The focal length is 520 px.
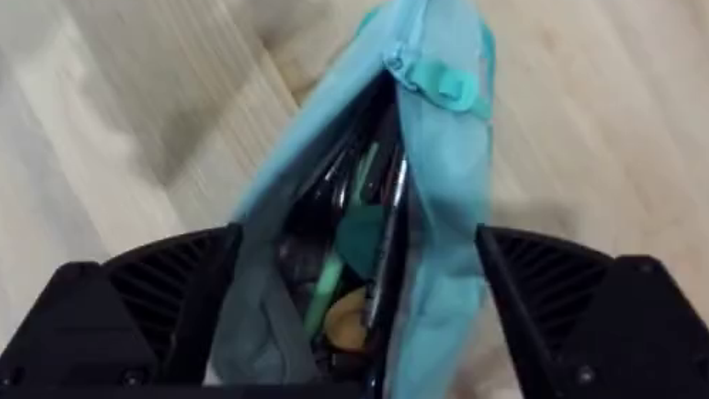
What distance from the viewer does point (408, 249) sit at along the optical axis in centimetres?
25.2

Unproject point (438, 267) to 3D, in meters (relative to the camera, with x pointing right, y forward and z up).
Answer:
(0.037, 0.230, -0.030)

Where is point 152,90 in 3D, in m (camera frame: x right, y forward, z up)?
(-0.118, 0.303, 0.064)

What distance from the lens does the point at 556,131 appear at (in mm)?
300

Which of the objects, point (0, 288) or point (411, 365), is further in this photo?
point (0, 288)

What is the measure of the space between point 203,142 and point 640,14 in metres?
0.27

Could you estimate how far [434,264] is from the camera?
0.753 ft

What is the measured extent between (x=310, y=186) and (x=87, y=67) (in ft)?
0.51

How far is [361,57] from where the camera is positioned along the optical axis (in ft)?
0.76

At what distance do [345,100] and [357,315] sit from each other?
0.11m

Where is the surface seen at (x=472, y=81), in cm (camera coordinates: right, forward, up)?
(5.2, 22.8, 5.2)

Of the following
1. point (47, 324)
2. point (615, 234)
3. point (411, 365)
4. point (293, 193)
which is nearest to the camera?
point (47, 324)

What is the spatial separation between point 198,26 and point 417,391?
0.23 m

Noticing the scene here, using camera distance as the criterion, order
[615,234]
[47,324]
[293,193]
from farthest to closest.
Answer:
[615,234]
[293,193]
[47,324]

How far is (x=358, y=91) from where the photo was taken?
231mm

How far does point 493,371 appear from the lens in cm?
29.8

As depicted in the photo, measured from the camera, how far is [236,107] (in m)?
0.30

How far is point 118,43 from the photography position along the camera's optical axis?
303mm

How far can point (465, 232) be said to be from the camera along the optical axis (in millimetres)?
233

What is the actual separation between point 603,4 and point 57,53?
0.32 m

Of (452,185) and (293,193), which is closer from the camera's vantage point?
(452,185)

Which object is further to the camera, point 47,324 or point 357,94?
point 357,94

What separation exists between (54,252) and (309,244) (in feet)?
0.50
